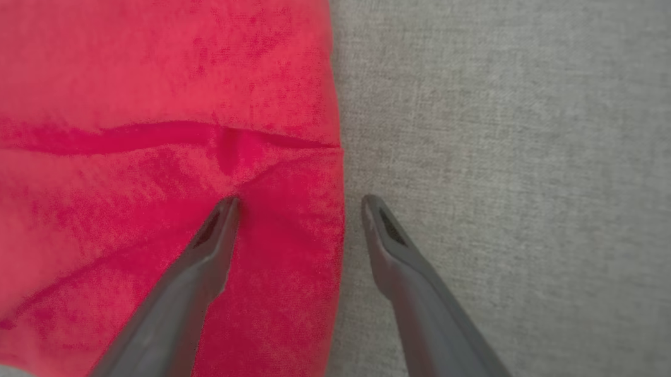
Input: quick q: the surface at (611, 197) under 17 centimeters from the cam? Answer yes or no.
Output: yes
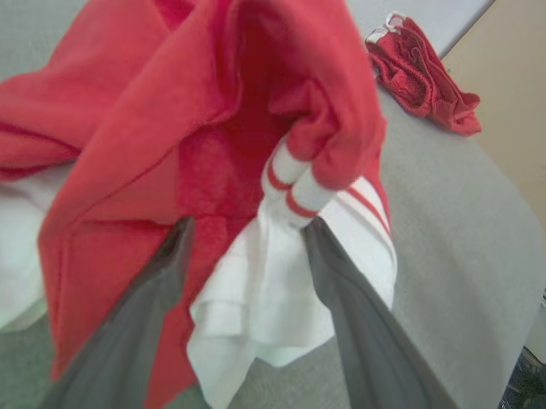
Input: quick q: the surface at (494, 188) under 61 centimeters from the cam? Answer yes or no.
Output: yes
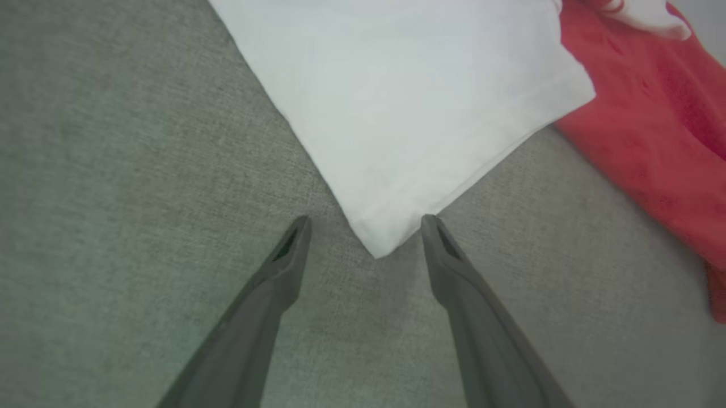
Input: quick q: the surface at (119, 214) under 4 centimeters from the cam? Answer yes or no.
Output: no
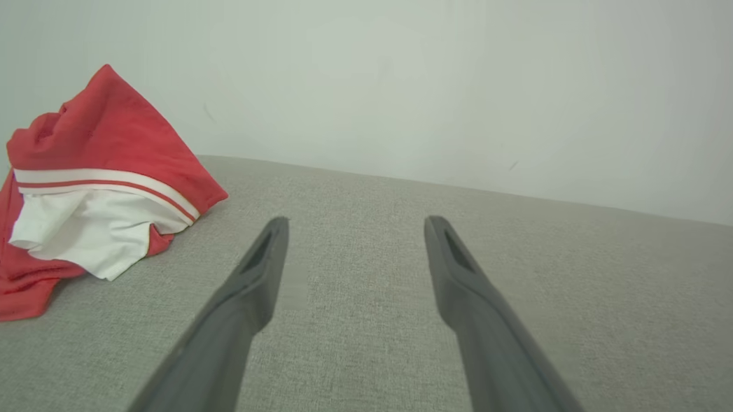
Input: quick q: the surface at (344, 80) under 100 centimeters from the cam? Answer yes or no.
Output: yes
